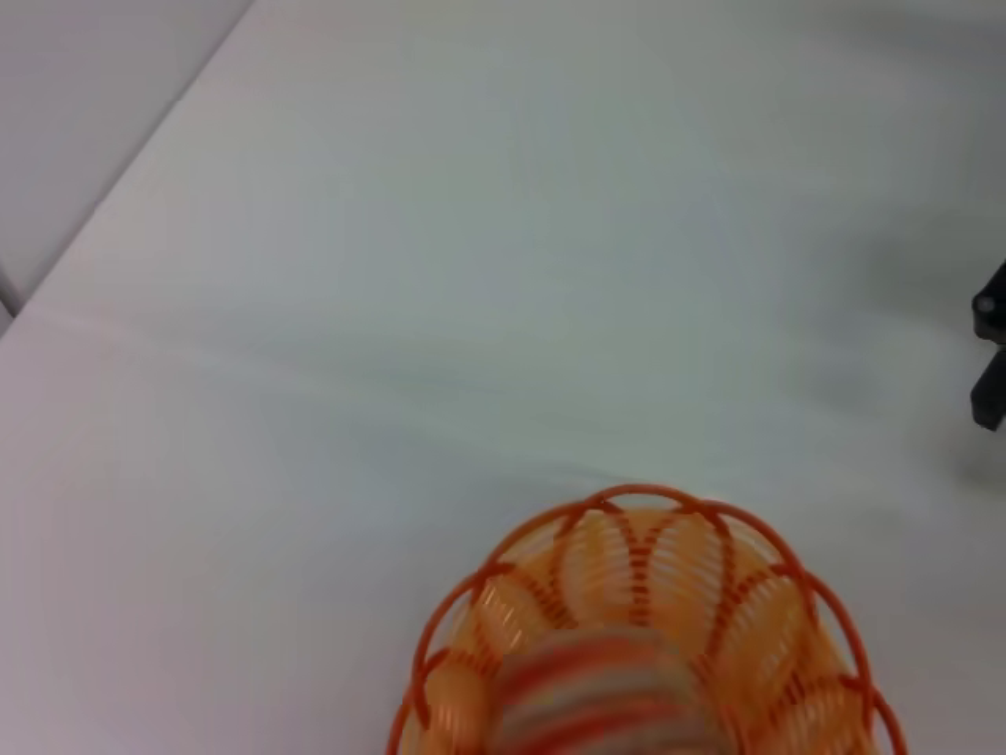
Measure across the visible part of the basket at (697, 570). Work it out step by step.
Actual size ≈ 13.4 cm
Edges: (429, 619), (849, 619)
Size in pixels = 849 − 429 = 420 px
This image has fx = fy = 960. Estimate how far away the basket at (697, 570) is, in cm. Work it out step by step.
Depth = focal length × actual size ÷ size in pixels = 960 × 13.4 ÷ 420 = 30.6 cm
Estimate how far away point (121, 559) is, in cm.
33.7
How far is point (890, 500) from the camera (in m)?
0.33
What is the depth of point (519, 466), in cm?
35.0
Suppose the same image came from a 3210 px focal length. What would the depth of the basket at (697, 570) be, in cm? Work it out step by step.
Depth = focal length × actual size ÷ size in pixels = 3210 × 13.4 ÷ 420 = 102.4 cm
